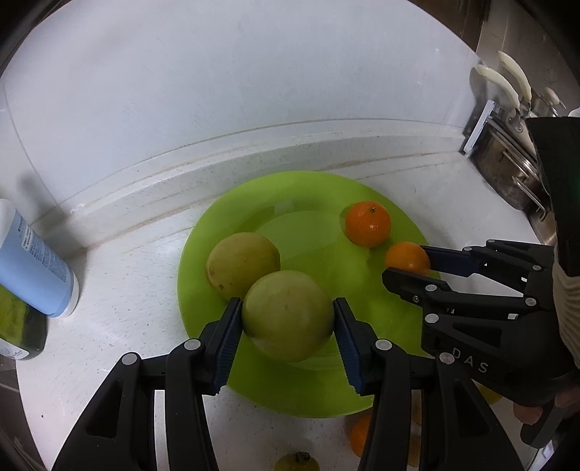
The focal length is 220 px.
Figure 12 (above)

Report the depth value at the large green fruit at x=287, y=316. I'd say 0.090 m.
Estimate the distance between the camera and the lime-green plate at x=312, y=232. Roughly 0.202 m from the viewpoint.
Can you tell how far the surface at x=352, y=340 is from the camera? It's about 0.076 m away.
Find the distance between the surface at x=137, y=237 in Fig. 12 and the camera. Roughly 0.193 m from the viewpoint.
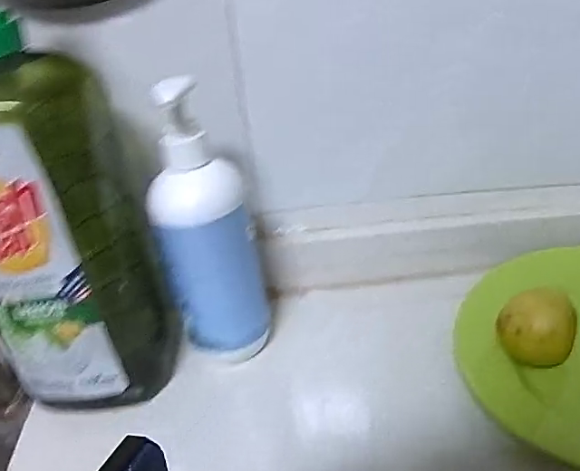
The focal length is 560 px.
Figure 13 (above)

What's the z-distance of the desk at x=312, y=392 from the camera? About 0.340 m.
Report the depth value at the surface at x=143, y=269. The depth is 0.339 m.
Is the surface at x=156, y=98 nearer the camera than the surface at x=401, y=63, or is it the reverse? The surface at x=156, y=98 is closer.
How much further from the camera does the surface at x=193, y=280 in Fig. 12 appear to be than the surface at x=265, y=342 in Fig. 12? Approximately 0.061 m.
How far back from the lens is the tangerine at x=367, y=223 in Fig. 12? Depth: 0.175 m.
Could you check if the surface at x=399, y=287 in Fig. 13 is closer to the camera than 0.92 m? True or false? True.
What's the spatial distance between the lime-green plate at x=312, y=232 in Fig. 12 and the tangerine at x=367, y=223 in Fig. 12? Looks like 0.051 m.
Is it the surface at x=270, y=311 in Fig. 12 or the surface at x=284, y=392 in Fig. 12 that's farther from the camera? Farther: the surface at x=284, y=392 in Fig. 12
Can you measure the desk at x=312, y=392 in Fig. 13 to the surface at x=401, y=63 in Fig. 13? ~0.225 m
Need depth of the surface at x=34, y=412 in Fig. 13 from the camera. 0.356 m or so.
